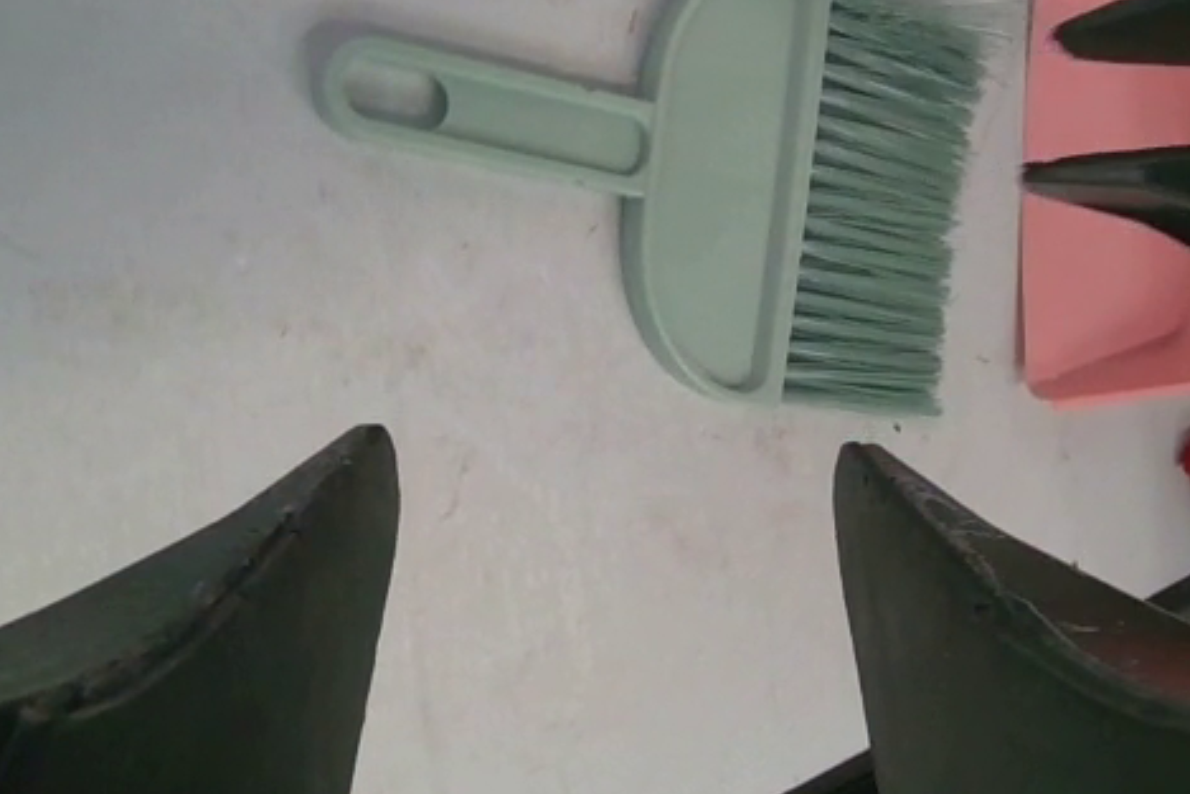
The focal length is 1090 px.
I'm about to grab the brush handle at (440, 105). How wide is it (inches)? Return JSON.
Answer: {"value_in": 0.9}
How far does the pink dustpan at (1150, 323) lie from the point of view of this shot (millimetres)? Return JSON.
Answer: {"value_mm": 412}
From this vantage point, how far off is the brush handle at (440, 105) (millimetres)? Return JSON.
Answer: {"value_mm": 238}
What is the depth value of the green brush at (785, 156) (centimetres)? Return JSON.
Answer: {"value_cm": 29.6}
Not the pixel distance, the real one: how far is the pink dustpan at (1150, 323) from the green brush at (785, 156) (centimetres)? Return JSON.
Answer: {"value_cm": 20.0}
